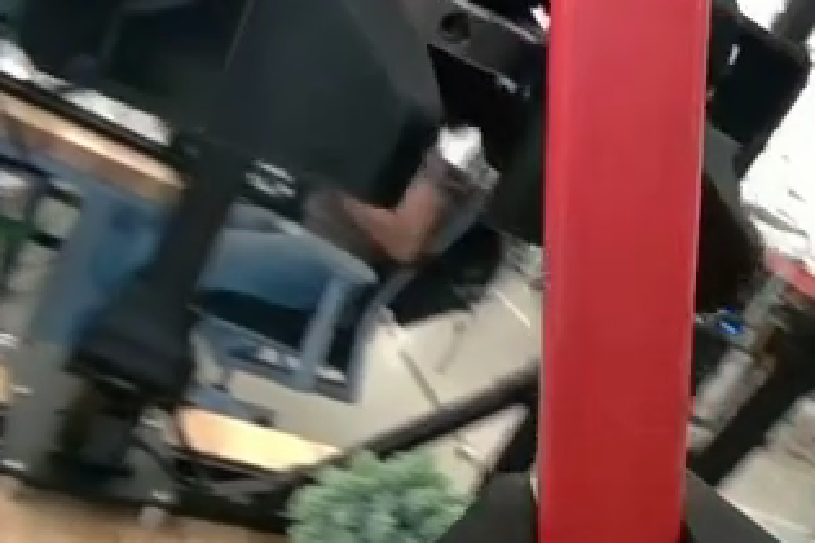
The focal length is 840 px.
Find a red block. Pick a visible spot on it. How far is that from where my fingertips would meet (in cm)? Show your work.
Where the fingertips would meet: pixel (593, 518), depth ≈ 11.0 cm
Red block: pixel (627, 6), depth ≈ 7.9 cm
Ahead = object depth - fingertip depth = 7.9 - 11.0 = -3.1 cm
Right of the fingertips ≈ 0.1 cm
Down from the fingertips ≈ -5.4 cm
Distance = sqrt(ahead^2 + right^2 + down^2) = sqrt((-3.1)^2 + 0.1^2 + (-5.4)^2) = 6.2 cm
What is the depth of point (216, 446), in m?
0.79
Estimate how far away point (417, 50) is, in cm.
15.4
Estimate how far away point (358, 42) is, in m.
0.15
